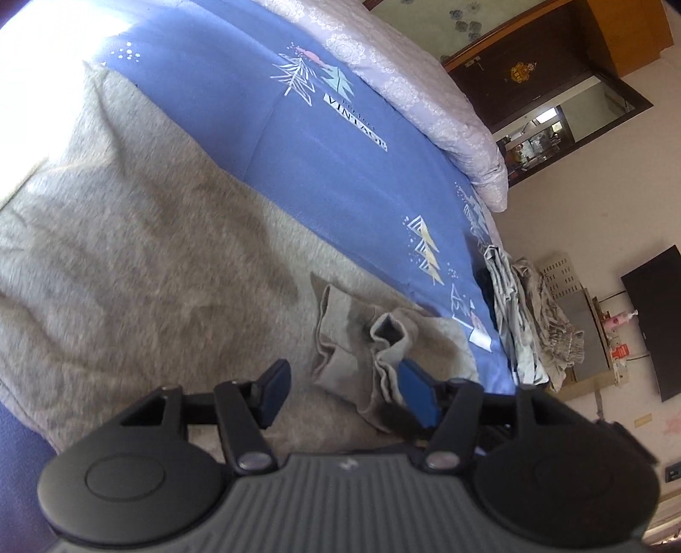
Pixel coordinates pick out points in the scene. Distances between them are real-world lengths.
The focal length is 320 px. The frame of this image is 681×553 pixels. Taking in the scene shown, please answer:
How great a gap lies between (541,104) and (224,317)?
318.8 centimetres

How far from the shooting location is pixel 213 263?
0.199m

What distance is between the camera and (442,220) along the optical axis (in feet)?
2.065

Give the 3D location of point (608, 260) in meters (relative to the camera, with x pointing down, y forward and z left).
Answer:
(-0.187, 1.373, -1.500)

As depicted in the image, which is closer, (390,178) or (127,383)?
(127,383)

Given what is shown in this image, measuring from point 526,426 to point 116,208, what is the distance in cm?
22.5

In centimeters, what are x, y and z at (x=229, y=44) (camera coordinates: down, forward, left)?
(-37.2, 34.3, 17.8)

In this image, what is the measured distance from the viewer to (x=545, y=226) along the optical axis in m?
1.777

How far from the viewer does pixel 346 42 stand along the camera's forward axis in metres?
0.596

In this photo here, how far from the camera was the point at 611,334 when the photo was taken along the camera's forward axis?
110.9cm

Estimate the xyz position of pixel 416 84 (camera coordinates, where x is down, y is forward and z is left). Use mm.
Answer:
(-586, 740, -193)

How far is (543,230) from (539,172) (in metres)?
0.564

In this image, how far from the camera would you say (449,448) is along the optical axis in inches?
2.47

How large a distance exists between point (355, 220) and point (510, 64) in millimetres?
2584

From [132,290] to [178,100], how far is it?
218mm

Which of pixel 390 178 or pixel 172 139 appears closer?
pixel 172 139

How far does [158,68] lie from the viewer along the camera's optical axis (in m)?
0.233

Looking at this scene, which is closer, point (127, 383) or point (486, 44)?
point (127, 383)

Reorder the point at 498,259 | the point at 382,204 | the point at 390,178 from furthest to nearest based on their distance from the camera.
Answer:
the point at 498,259 > the point at 390,178 > the point at 382,204

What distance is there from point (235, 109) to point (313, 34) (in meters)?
0.487

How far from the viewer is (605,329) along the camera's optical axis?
111.1 cm

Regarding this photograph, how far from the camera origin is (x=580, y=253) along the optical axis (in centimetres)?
151.6

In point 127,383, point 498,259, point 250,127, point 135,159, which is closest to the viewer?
point 127,383
